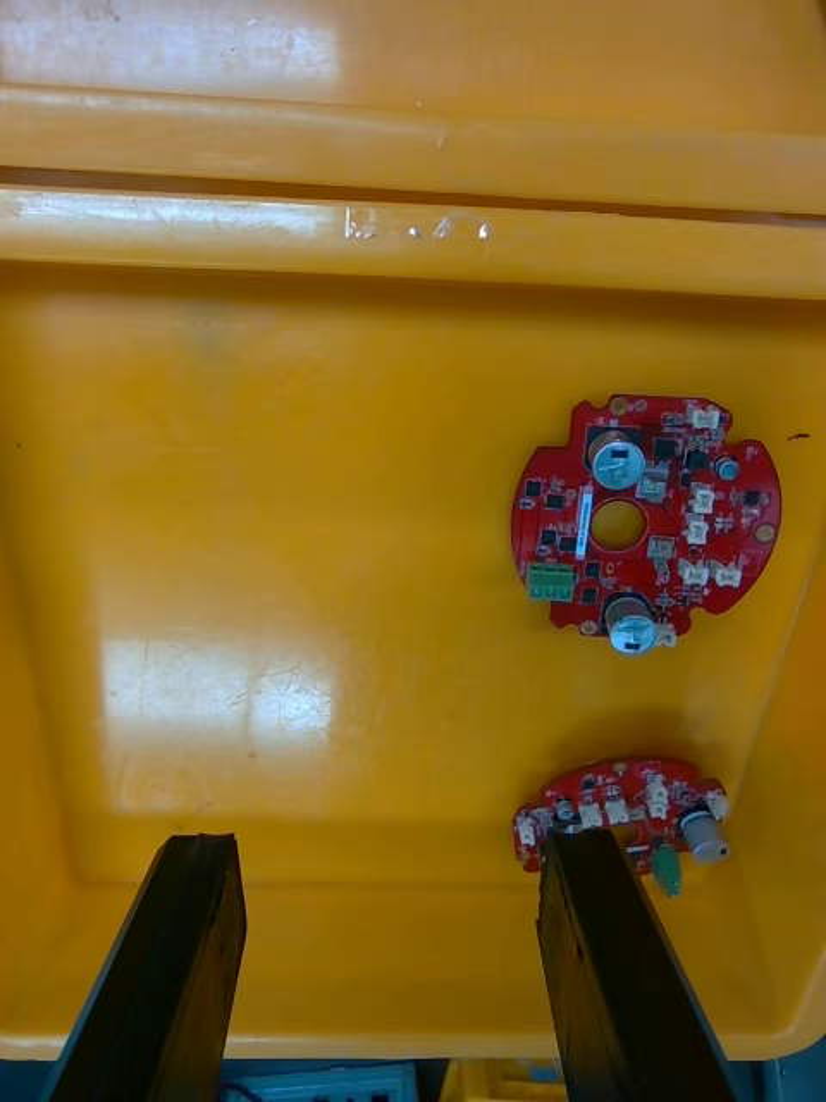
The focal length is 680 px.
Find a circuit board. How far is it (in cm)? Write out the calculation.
Pixel: (706, 519)
Endpoints: (511, 524), (778, 524)
Apparent span = 778 − 511 = 267 px
Physical span ≈ 9.1 cm
Depth = focal length × physical span / apparent span = 680 × 9.1 / 267 = 23.2 cm
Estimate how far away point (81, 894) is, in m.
0.31
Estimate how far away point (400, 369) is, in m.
0.22
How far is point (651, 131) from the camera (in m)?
0.14
